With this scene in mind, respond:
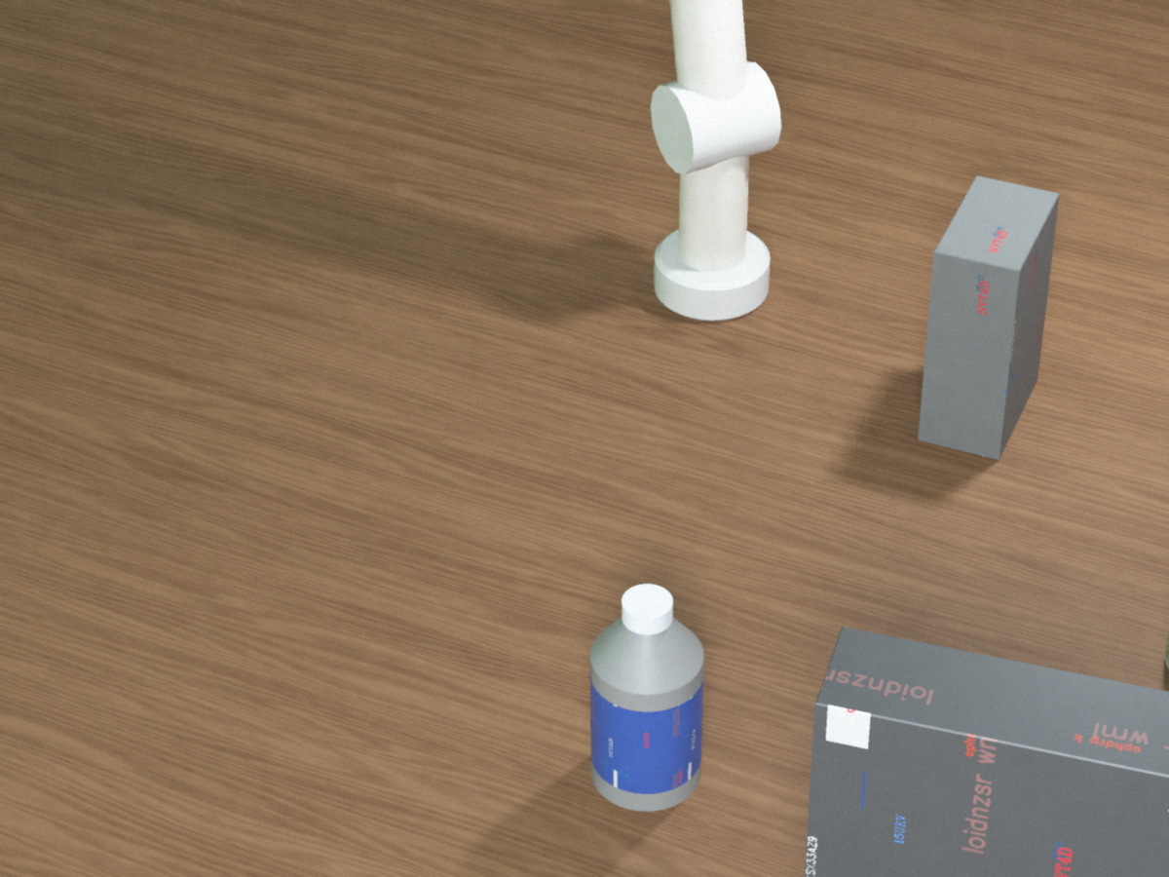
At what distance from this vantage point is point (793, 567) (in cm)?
188.5

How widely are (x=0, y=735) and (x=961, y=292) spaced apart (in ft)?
2.292

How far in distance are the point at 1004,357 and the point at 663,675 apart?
0.408 metres

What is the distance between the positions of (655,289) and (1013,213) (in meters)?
0.319

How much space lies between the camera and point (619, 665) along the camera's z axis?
165.3 centimetres

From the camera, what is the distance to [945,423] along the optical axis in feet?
6.464

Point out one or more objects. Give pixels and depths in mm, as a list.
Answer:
- bottle (646, 705): 1654 mm

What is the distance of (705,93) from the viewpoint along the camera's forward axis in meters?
2.002

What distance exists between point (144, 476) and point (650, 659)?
1.578 ft

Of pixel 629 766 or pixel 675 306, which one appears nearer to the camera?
pixel 629 766

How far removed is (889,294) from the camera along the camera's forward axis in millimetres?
2127

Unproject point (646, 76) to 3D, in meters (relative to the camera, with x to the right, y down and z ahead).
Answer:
(0.052, -0.307, 2.376)

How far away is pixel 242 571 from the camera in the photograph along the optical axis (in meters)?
1.886

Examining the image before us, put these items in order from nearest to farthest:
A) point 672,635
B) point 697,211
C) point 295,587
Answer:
1. point 672,635
2. point 295,587
3. point 697,211

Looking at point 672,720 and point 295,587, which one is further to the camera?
point 295,587

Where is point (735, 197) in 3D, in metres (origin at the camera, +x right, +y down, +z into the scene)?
(0.110, -0.177, 2.056)

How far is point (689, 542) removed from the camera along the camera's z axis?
1906 mm

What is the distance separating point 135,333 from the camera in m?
2.097
